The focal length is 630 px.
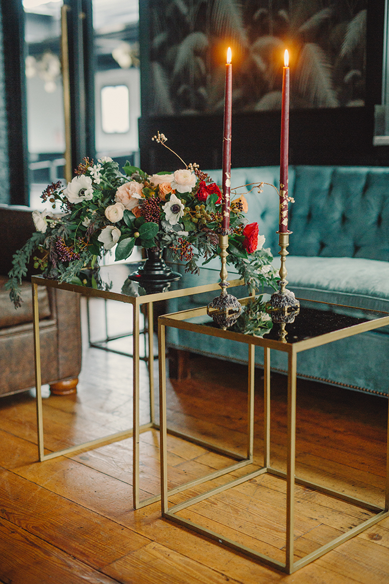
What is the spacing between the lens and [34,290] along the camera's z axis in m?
2.00

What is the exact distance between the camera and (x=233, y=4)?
12.0 feet

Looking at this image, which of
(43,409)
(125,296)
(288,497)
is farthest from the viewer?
(43,409)

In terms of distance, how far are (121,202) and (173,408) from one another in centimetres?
101

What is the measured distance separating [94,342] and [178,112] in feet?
5.35

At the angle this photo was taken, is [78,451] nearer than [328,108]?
Yes

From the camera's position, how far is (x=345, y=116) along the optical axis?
327 centimetres

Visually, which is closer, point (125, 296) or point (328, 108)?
point (125, 296)

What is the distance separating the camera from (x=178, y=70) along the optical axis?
3.99 metres

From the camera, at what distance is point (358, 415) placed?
2.39m

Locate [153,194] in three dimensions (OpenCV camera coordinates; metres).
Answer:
(-0.11, -0.27, 1.74)

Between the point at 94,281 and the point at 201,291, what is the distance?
1.06 feet

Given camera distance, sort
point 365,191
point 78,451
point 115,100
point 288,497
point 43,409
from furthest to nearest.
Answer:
point 115,100
point 365,191
point 43,409
point 78,451
point 288,497

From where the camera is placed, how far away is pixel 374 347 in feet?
7.11

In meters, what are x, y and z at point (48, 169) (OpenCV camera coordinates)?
(-1.21, -1.02, 5.21)

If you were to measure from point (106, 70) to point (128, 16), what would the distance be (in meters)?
0.43

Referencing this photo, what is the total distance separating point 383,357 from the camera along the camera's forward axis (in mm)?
2150

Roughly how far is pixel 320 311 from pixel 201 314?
0.30 meters

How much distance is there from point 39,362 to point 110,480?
0.43m

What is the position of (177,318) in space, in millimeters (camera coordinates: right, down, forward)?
(-43, 66, 1582)

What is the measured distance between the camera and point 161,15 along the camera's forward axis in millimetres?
4004

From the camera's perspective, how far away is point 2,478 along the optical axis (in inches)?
74.8

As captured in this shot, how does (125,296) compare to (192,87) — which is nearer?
(125,296)
